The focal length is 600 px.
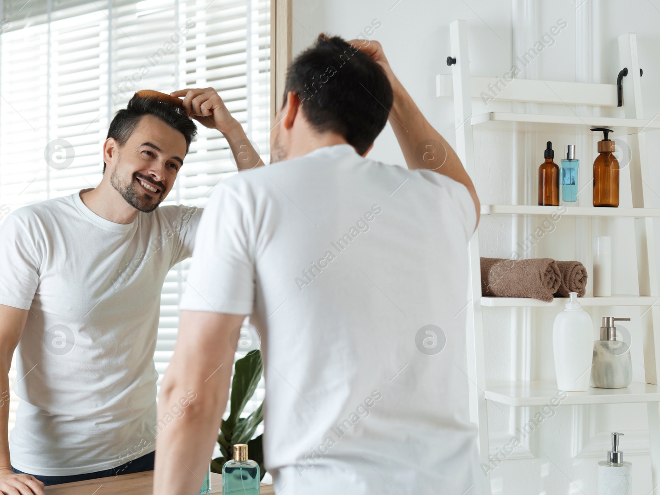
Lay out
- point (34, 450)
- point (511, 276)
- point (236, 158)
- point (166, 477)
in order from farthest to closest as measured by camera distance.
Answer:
point (511, 276) > point (236, 158) > point (34, 450) > point (166, 477)

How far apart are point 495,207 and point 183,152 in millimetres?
737

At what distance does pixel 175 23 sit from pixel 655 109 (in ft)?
4.25

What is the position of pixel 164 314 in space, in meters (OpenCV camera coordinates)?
(-0.26, 0.11, 0.94)

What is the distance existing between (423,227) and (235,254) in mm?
220

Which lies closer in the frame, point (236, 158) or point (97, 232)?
point (97, 232)

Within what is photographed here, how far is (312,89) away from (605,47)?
46.7 inches

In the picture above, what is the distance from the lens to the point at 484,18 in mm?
1513

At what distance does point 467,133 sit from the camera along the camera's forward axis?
1.41m

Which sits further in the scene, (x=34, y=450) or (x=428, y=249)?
(x=34, y=450)

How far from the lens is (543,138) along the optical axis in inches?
60.8

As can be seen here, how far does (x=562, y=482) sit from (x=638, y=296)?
1.68 ft

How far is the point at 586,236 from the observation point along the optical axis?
1556 millimetres

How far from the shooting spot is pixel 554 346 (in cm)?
139

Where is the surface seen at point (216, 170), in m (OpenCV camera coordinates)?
(-0.19, -0.13, 1.03)

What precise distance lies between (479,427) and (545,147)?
0.73 m

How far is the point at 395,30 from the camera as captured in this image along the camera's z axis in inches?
57.2

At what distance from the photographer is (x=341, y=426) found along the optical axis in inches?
25.1

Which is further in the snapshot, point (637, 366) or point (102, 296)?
point (637, 366)

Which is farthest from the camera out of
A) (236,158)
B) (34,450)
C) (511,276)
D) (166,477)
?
(511,276)

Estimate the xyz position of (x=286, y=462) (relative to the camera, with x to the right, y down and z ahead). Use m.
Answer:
(-0.05, 0.23, 0.66)

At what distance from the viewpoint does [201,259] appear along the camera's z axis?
636 mm

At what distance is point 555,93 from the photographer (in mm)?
1503
